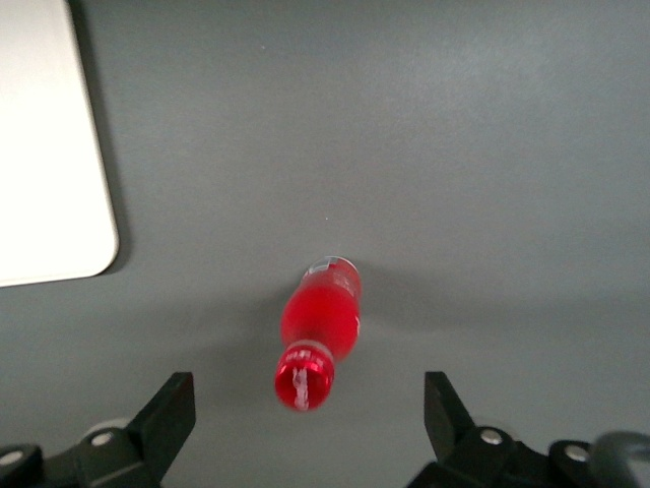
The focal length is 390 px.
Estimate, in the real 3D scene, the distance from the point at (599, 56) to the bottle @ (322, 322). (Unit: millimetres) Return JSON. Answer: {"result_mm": 312}
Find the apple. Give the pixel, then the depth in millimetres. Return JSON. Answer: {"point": null, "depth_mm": null}
